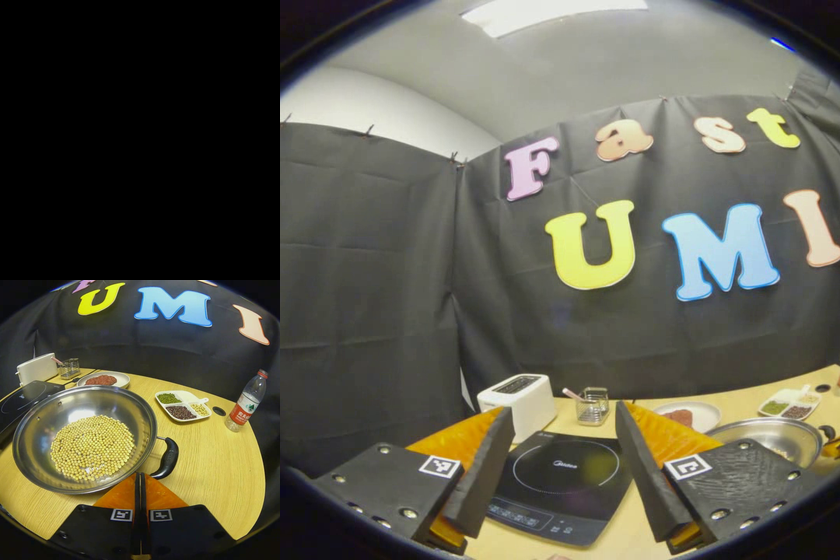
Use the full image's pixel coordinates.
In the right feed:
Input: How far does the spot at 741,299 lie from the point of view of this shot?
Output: approximately 667 mm
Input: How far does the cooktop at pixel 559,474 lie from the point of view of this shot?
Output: approximately 333 mm
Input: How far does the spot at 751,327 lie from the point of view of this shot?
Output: approximately 641 mm
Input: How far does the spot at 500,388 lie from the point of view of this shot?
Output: approximately 620 mm
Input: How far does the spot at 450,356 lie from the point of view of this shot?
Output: approximately 1014 mm
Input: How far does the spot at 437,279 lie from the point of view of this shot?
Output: approximately 1091 mm
